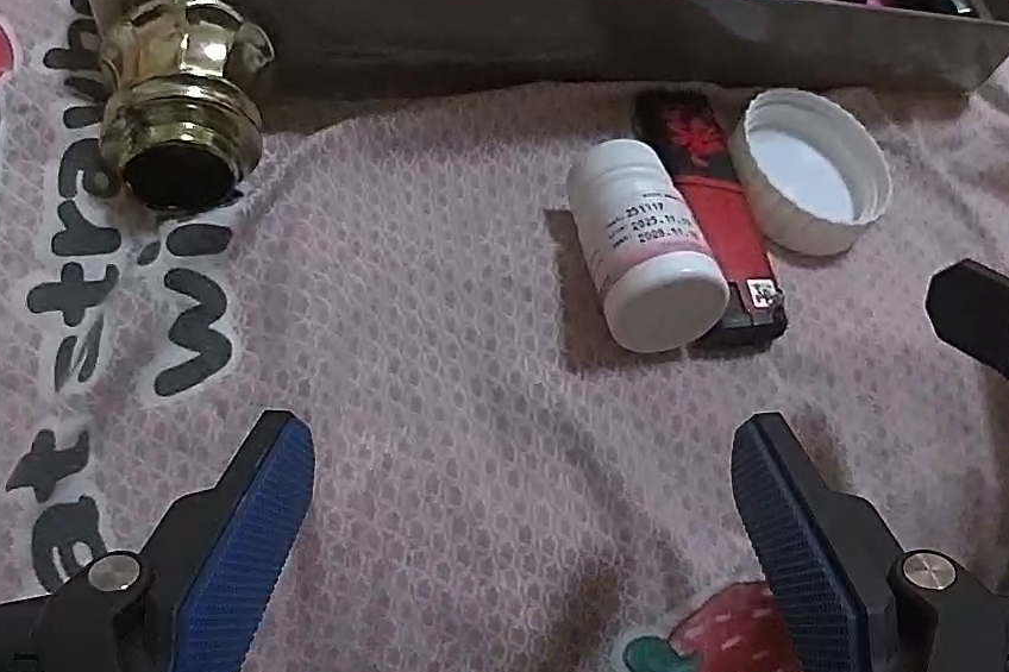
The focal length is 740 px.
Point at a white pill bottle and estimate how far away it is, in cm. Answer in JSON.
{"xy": [650, 243], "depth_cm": 15.3}
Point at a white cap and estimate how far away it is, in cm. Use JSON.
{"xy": [816, 171], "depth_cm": 21.0}
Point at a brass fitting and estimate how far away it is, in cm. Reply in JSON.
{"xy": [180, 106], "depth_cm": 13.7}
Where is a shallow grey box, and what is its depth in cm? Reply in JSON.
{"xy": [543, 41], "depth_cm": 18.3}
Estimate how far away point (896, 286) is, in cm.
19.4
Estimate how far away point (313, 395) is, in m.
0.143
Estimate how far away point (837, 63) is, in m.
0.218
